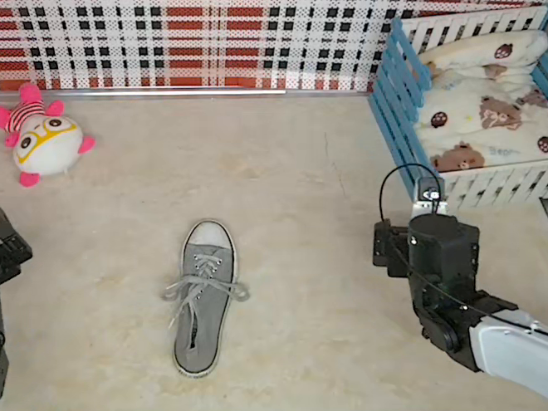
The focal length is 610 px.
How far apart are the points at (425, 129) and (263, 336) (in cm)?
46.3
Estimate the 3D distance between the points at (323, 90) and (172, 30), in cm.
34.1
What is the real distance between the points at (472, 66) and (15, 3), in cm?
85.0
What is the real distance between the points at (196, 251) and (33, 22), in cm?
55.6
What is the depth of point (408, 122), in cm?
106.1
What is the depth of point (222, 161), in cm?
113.4
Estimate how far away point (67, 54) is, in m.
1.24
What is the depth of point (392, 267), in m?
0.83
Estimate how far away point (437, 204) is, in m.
0.77
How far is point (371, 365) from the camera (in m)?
0.89
